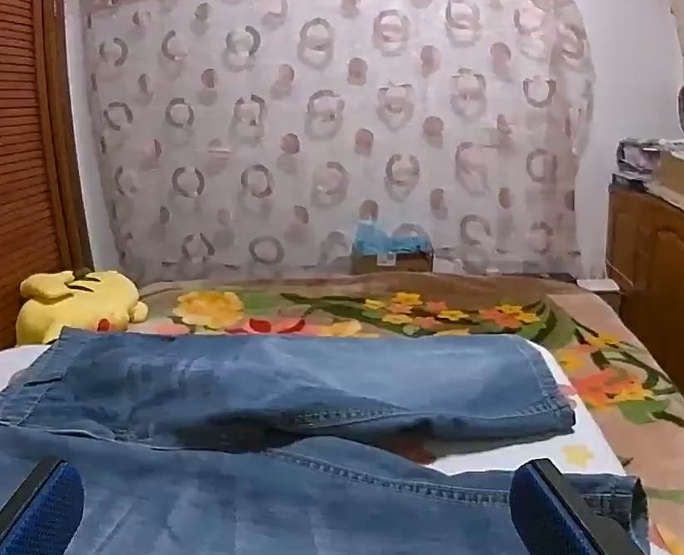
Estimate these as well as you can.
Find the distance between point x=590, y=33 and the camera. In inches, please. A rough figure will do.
75 inches.
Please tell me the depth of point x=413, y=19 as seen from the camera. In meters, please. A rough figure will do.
1.97 meters.
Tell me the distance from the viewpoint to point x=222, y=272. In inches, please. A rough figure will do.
90 inches.
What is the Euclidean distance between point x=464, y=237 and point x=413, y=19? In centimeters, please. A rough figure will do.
94 centimeters.
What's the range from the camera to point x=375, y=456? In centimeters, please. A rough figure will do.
31 centimeters.
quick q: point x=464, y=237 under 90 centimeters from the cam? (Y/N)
N.
